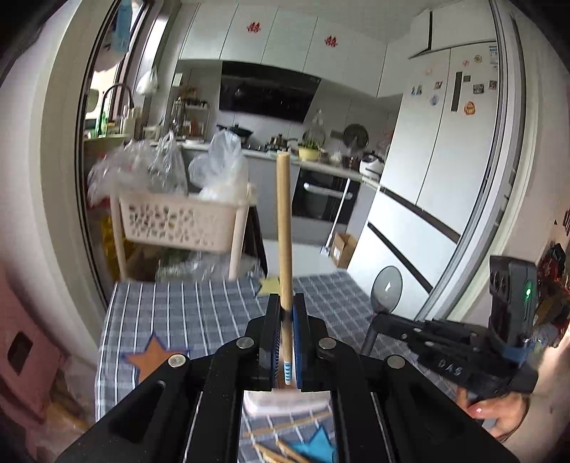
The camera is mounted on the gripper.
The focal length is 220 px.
1. How far away from the viewer does the surface at (322, 269) sit?
1.82 meters
2. Does the surface at (187, 315) lie farther from the camera than the white fridge at (445, 160)?
no
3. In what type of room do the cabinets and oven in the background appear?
They appear in a domestic kitchen.
4. Tell me how far into the scene the cream basket rack at (177, 221) sits, measured from the camera.
0.50 meters
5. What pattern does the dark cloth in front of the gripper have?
A grid of pale lines
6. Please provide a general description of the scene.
A black robotic gripper or hand-held device is positioned over a dark cloth in the foreground, with an upright wooden stick at its centre. Beyond it is a kitchen with pale cabinets, a built-in oven and a refrigerator. A hand is visible at the lower right.
